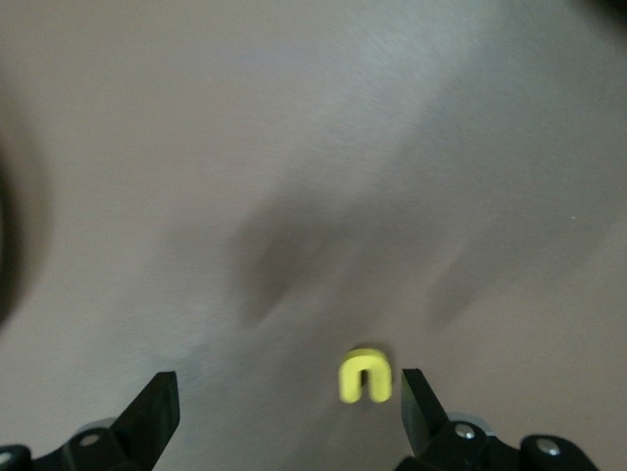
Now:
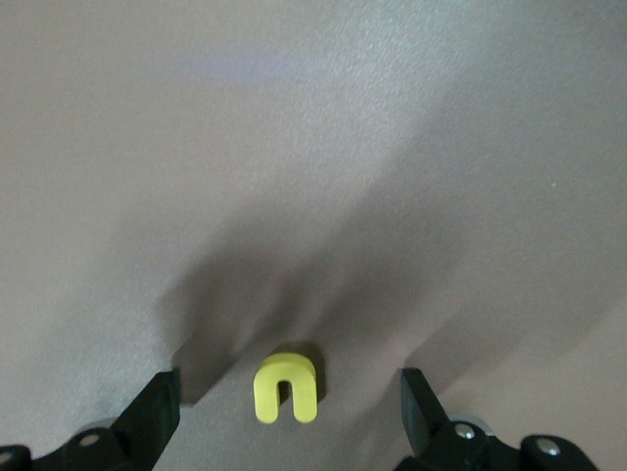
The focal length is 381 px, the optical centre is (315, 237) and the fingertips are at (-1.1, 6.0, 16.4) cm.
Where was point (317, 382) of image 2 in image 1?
[390, 371]
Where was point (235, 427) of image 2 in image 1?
[323, 407]
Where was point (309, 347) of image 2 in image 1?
[382, 345]
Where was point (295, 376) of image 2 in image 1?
[372, 366]
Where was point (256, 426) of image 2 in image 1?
[339, 406]
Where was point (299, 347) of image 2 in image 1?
[374, 345]
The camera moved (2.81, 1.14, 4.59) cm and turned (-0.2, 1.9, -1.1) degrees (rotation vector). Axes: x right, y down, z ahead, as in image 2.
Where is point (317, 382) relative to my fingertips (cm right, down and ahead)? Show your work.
Match in image 1: (390, 371)
Lens distortion: small
With the camera's turn undone = (390, 371) rotated by (0.2, -1.9, 1.1) degrees = (374, 370)
Disparity in x = 374 - 317 = 57 px
Pixels from centre = 374 - 315 = 59 px
Depth = (focal length * move right - pixels from centre * move ahead) / disparity = (381 * 2.81 - 59 * 4.59) / 57 = (1070.61 - 270.81) / 57 = 799.8 / 57 = 14.0 cm
Right of the camera = (x - centre x) * depth / focal length = (317 - 315) * 14.0 / 381 = 0.1 cm
Down from the camera = (y - centre y) * depth / focal length = (382 - 237) * 14.0 / 381 = 5.3 cm
Offset = (right, down, depth) - fingertips = (0.1, 5.3, 14.0) - (-1.1, 6.0, 16.4) = (1.2, -0.7, -2.4) cm
Between the fingers? yes
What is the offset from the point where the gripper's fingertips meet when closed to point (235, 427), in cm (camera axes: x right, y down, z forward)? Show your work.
Match in image 1: (323, 407)
Lens distortion: small
With the camera's turn undone = (323, 407) rotated by (0.2, -1.9, 1.1) degrees = (307, 405)
Disparity in x = 307 - 235 = 72 px
Pixels from centre = 307 - 315 = -8 px
Depth = (focal length * move right - pixels from centre * move ahead) / disparity = (381 * 2.81 - (-8) * 4.59) / 72 = (1070.61 - (-36.72)) / 72 = 1107.33 / 72 = 15.4 cm
Right of the camera = (x - centre x) * depth / focal length = (235 - 315) * 15.4 / 381 = -3.2 cm
Down from the camera = (y - centre y) * depth / focal length = (427 - 237) * 15.4 / 381 = 7.7 cm
Offset = (right, down, depth) - fingertips = (-3.2, 7.7, 15.4) - (-1.1, 6.0, 16.4) = (-2.1, 1.7, -1.0) cm
Between the fingers? maybe
